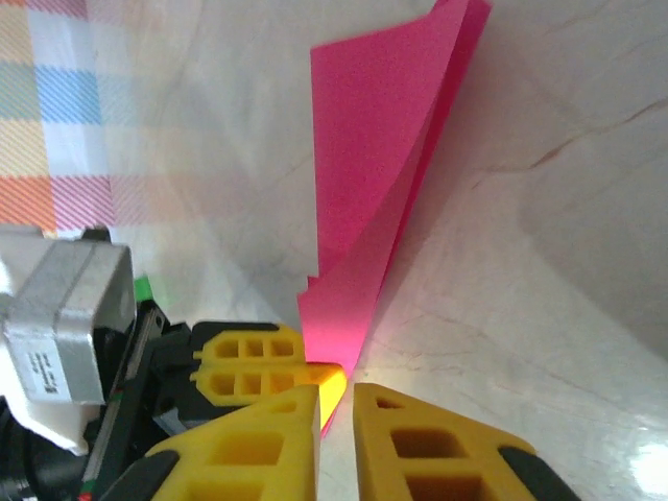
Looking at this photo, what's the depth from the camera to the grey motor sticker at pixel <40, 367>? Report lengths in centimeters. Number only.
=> 12.0
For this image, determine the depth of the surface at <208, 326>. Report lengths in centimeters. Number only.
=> 19.1
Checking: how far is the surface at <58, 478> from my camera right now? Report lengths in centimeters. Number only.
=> 16.4
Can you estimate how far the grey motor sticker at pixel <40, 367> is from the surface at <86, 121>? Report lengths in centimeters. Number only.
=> 69.0
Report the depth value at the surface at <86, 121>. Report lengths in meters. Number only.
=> 0.677
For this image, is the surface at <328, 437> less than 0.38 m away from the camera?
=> yes
